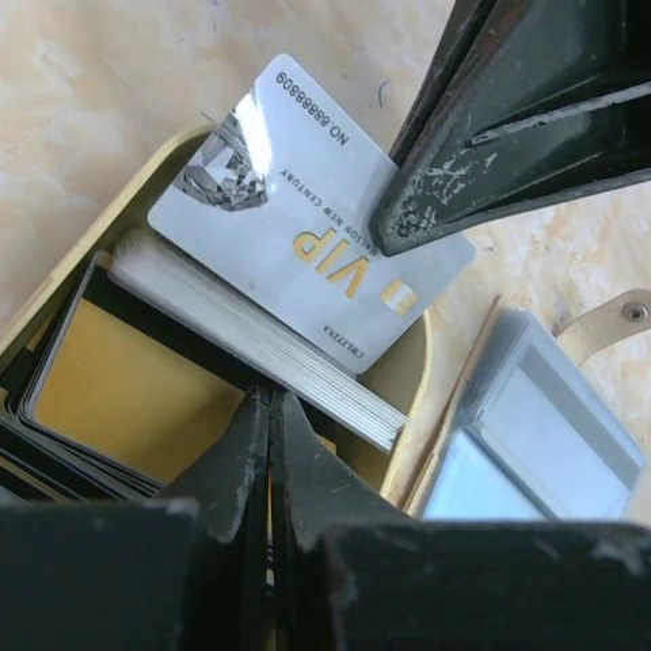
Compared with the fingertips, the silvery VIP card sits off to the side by 0.1 cm to the left.
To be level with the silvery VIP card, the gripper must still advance 3.9 cm.
